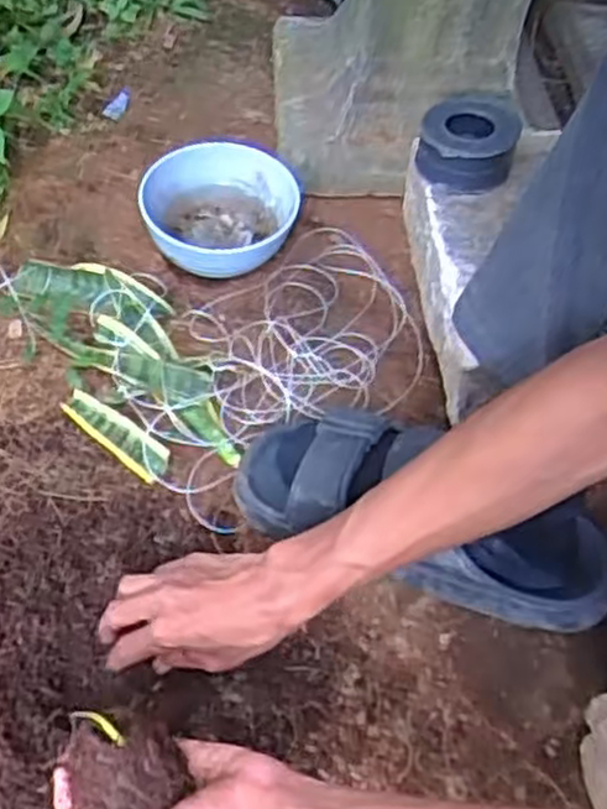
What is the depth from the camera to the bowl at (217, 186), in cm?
84.6
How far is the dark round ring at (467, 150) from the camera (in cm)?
78.3
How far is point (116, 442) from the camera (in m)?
0.73
